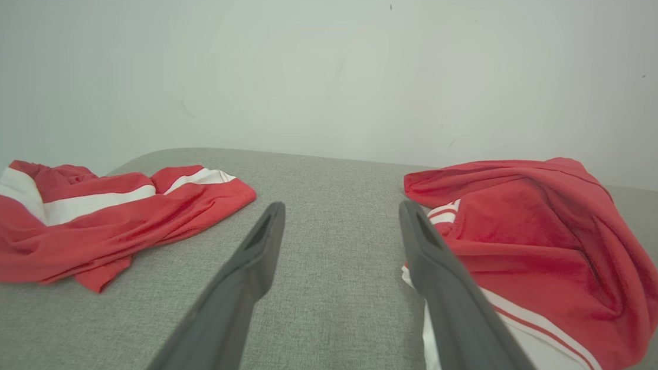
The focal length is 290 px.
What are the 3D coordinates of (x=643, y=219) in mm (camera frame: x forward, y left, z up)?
(369, -453, -48)

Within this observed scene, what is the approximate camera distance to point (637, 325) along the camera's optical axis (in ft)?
0.617

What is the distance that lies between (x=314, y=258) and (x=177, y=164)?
0.304 metres

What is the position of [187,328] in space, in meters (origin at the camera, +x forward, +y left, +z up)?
(0.062, 0.031, -0.032)

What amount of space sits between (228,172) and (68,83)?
0.495 metres

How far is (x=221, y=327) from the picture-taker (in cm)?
6.4

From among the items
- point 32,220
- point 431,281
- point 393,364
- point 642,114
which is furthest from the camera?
point 642,114

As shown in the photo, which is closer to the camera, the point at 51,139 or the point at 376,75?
the point at 376,75

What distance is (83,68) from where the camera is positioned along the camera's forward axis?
0.593 meters

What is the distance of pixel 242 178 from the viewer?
384mm

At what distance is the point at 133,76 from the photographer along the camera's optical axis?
597 mm

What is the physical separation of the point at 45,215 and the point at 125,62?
45.8 cm

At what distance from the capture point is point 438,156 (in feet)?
2.125

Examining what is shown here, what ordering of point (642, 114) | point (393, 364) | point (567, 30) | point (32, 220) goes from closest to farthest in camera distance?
point (393, 364), point (32, 220), point (567, 30), point (642, 114)

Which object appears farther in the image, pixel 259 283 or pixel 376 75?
pixel 376 75

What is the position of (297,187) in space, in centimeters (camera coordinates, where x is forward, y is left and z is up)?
(36.6, 3.9, -0.3)

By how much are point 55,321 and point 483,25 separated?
72.4 cm

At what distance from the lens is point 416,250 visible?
0.264 ft

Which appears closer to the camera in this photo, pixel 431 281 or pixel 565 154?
pixel 431 281

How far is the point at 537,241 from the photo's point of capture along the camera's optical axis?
0.790 ft

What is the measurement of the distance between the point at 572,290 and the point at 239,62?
0.621 m

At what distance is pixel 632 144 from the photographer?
61.8 centimetres

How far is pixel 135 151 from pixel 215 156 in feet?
1.066
